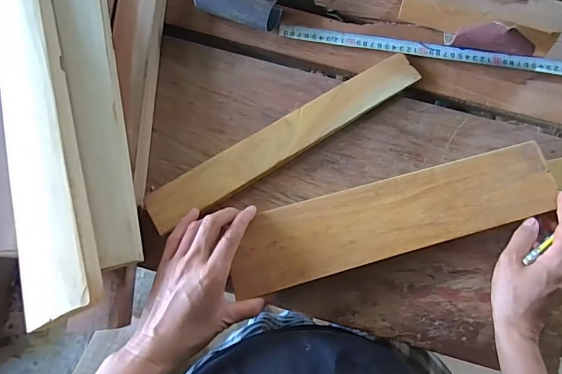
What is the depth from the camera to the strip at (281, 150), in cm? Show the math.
Opposite edges: (151, 218), (411, 65)
Physical size parallel to the image plane ~ 36.8 cm
Size in the image = sqrt((411 - 151)**2 + (218 - 65)**2) = 302 px
Focal length ~ 380 px
Distance from the camera = focal length * physical size / size in the image = 380 * 36.8 / 302 = 46.3 cm
